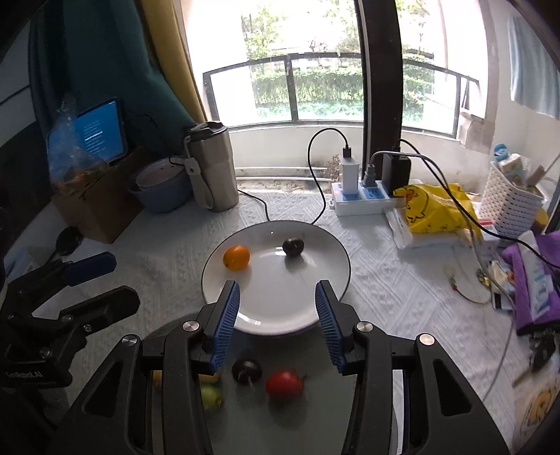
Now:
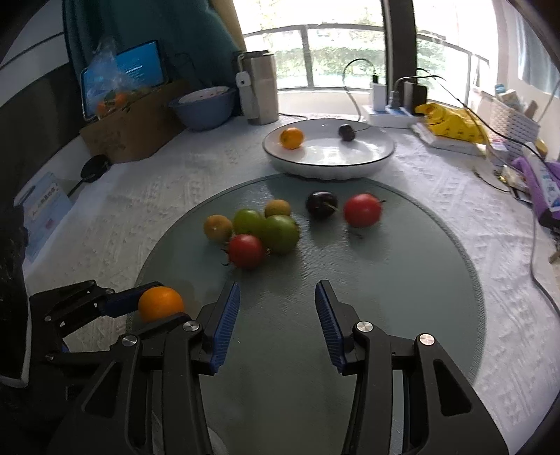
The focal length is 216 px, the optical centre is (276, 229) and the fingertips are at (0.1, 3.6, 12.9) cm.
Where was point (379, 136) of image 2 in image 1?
[336, 254]
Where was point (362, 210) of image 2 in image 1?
[281, 388]
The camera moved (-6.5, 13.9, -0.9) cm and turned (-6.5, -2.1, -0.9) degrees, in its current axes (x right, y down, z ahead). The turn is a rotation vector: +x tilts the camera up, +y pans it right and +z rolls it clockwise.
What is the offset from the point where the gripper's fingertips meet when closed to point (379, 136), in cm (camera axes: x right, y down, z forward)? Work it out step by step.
In image 1: (336, 254)
Lens distortion: too large to triangulate
Estimated depth ≈ 26.9 cm
Right of the camera ≈ 15.0 cm
Down from the camera ≈ -13.5 cm
From the fingertips = (right, down, depth) − fingertips = (15.0, -13.5, 26.9) − (0.1, 3.6, 12.9) = (14.9, -17.1, 14.0) cm
Between the fingers? no
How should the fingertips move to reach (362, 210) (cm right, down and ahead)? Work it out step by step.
In image 1: (281, 388)
Lens distortion: too large to triangulate
Estimated depth ≈ 16.9 cm
Right of the camera ≈ 7.1 cm
Down from the camera ≈ -1.6 cm
From the fingertips = (right, down, depth) − fingertips = (7.1, -1.6, 16.9) − (0.1, 3.6, 12.9) = (7.0, -5.2, 4.0) cm
Between the fingers? no
